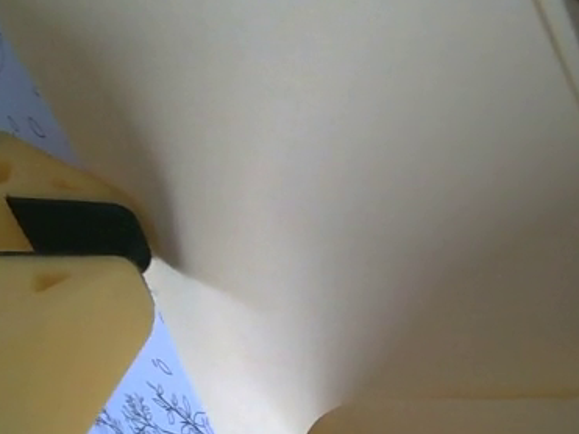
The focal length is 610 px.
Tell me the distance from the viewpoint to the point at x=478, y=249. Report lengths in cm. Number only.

6.3

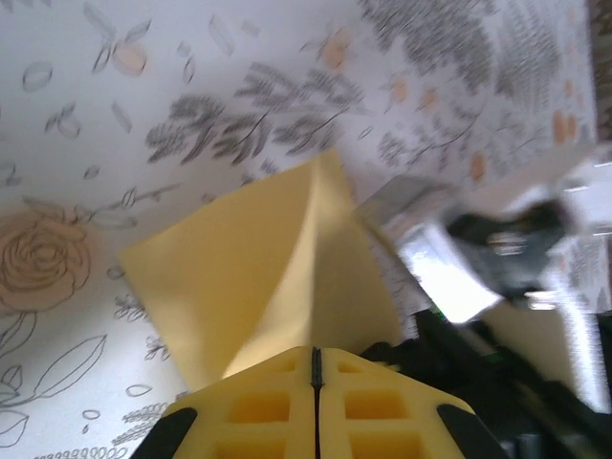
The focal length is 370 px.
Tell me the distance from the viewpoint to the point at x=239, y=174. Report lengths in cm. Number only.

13.7

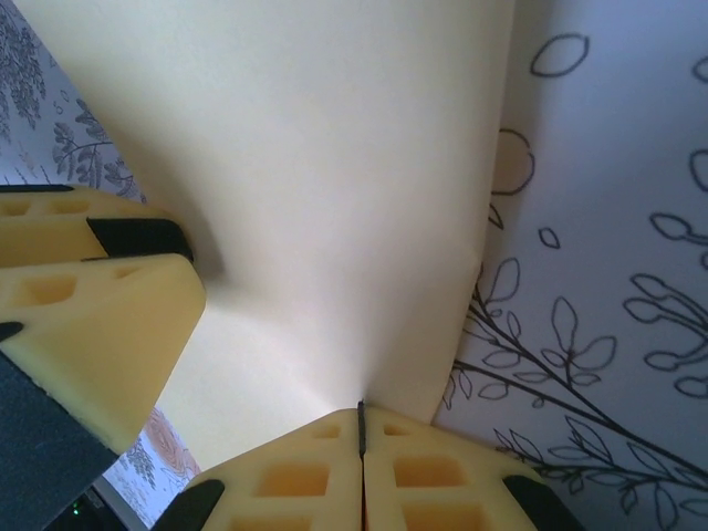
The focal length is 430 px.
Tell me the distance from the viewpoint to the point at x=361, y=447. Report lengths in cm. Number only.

7.2

